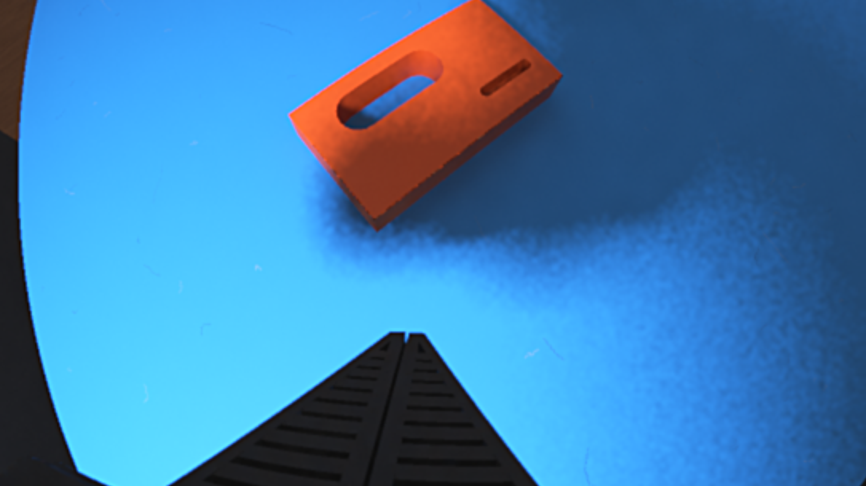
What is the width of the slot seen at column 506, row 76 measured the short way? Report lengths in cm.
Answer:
approximately 0.6 cm
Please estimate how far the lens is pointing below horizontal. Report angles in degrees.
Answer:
approximately 78 degrees
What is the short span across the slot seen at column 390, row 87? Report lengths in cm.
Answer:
approximately 2.1 cm
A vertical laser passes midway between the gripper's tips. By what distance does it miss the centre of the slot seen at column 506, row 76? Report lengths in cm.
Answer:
approximately 12.8 cm
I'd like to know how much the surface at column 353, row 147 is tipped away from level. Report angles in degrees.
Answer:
approximately 0 degrees
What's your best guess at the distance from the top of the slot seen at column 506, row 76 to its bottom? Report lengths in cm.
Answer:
approximately 1.1 cm
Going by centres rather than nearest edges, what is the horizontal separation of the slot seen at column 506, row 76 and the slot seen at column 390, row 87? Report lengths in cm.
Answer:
approximately 5.5 cm
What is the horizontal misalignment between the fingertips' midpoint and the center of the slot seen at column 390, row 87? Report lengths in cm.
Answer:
approximately 11.1 cm
